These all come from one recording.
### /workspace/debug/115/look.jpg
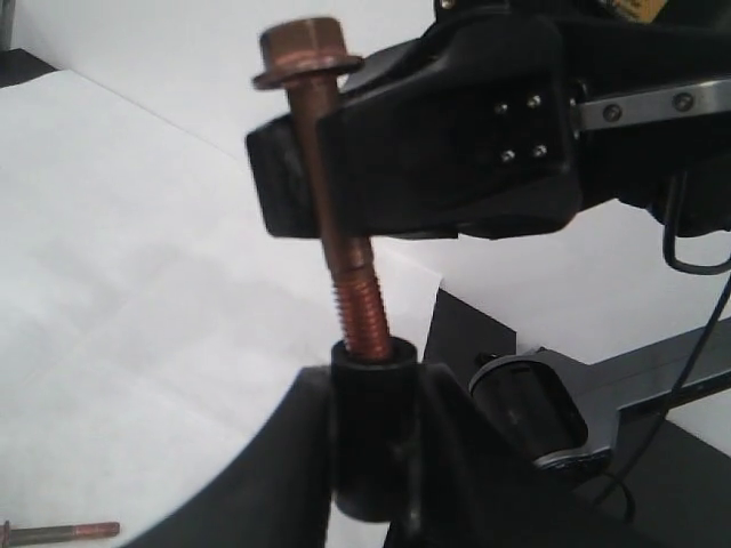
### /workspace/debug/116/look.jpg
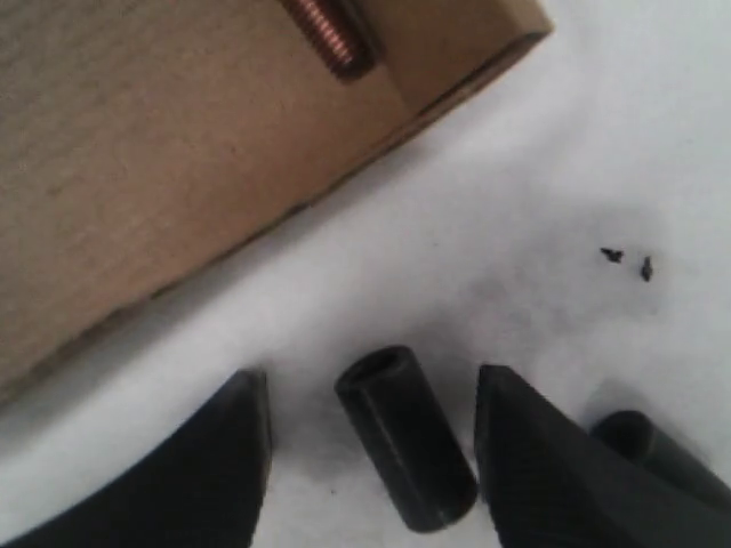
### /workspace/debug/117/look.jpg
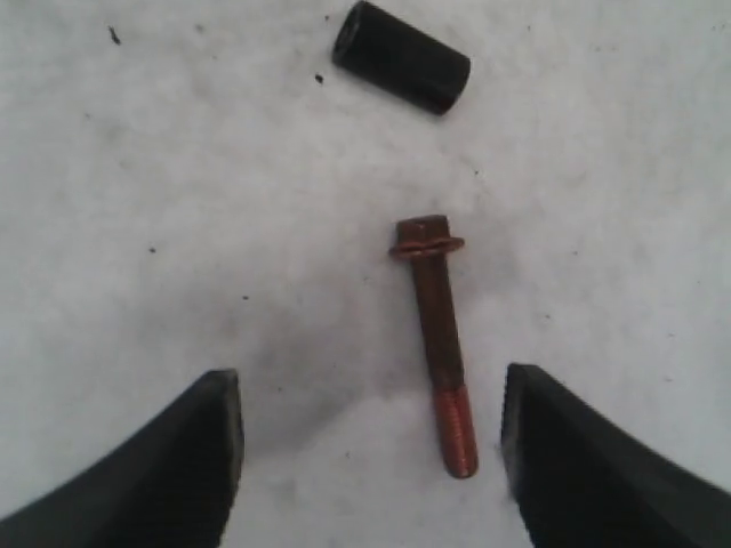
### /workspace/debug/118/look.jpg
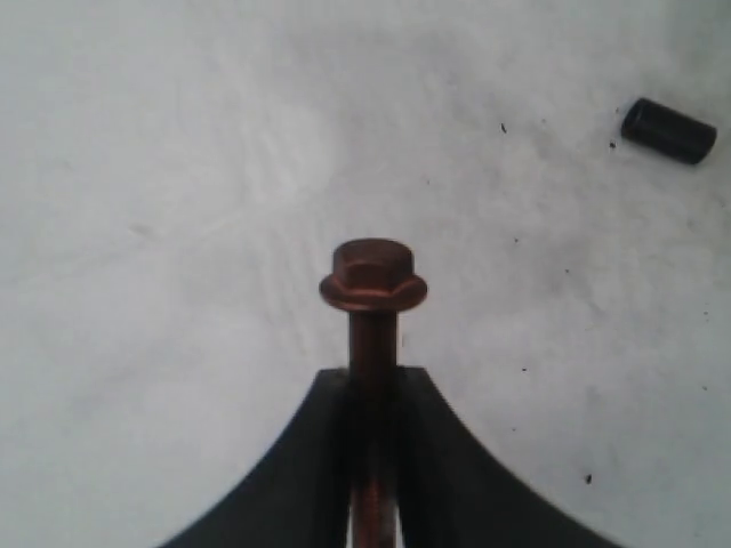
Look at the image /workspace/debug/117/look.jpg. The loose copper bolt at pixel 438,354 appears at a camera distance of 0.155 m.
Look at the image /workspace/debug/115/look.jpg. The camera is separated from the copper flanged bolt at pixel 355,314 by 0.109 m.
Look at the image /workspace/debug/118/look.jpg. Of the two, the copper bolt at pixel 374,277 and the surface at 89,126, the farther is the surface at 89,126.
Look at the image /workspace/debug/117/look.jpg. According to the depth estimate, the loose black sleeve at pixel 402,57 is 0.145 m from the camera.
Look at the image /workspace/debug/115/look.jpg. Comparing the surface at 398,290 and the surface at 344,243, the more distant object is the surface at 398,290.
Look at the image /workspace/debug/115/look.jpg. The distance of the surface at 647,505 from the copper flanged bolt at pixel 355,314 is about 0.703 m.
